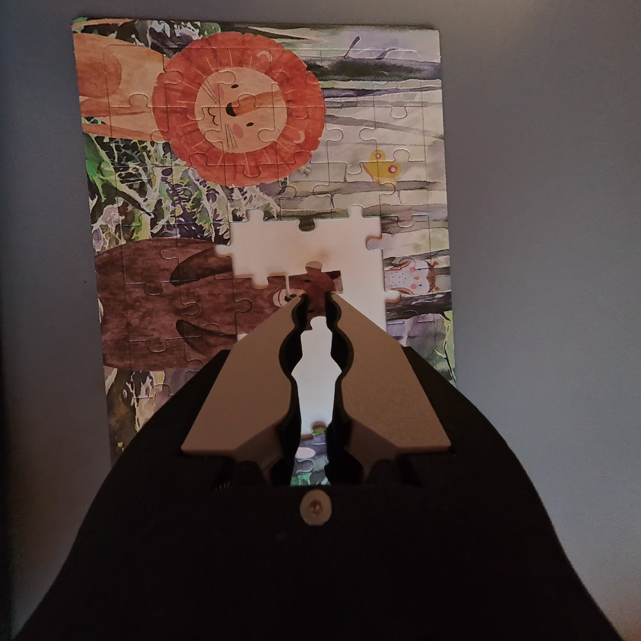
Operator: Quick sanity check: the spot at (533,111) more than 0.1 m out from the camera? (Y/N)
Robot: Y
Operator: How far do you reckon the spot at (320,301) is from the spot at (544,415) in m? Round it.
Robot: 0.17
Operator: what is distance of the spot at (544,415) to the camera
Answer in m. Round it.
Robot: 0.18
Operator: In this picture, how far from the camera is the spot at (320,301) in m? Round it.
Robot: 0.17
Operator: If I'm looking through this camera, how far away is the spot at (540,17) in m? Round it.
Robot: 0.18
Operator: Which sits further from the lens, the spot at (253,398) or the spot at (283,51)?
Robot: spot at (283,51)
